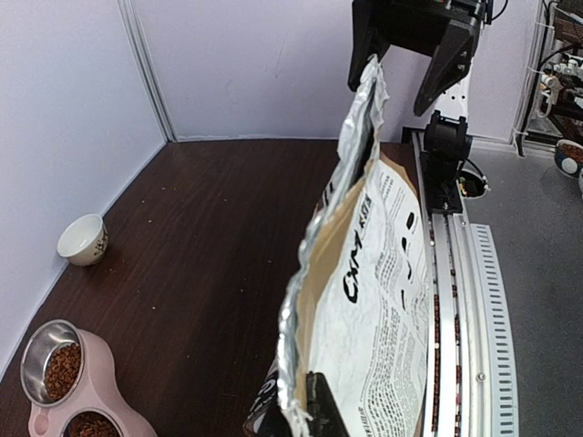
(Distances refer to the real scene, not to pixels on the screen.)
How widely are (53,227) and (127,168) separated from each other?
28.4 centimetres

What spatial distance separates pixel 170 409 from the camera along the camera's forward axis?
332 millimetres

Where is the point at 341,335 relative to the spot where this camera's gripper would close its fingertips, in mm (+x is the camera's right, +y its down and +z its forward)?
(17, -6, 36)

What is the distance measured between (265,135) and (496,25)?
66.5cm

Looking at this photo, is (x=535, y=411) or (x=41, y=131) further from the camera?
(x=41, y=131)

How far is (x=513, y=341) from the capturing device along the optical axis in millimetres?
335

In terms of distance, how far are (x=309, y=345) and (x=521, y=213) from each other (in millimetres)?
588

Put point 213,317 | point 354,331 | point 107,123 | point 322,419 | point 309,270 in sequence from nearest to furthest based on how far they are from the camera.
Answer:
point 322,419 → point 309,270 → point 354,331 → point 213,317 → point 107,123

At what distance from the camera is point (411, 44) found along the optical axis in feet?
0.760

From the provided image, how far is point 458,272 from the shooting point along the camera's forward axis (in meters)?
0.432

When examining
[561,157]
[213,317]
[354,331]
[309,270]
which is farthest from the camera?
[561,157]

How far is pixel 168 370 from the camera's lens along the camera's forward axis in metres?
0.372

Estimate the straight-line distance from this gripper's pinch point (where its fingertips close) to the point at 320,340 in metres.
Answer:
0.023

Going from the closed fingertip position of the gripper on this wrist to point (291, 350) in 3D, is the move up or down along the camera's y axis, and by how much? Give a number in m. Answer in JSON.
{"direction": "up", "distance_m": 0.018}

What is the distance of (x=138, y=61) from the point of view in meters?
0.711

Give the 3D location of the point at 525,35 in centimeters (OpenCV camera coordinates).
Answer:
(51.1, -43.5, 47.0)

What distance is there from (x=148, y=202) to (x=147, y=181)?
0.095 metres

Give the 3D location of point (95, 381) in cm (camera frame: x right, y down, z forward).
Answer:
(-27.6, 20.7, 31.6)

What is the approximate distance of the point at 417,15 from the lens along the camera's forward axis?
0.628ft

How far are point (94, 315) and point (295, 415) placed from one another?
53.7 cm

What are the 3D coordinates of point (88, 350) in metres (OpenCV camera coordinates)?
(-0.304, 0.176, 0.347)

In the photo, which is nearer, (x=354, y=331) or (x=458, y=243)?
(x=354, y=331)

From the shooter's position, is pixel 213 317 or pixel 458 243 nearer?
pixel 213 317

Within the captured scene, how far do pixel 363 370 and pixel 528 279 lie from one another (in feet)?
1.397

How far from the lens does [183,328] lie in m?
0.420

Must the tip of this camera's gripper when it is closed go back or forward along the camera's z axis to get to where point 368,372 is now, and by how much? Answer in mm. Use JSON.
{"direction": "forward", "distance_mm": 50}

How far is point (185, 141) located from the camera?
2.773ft
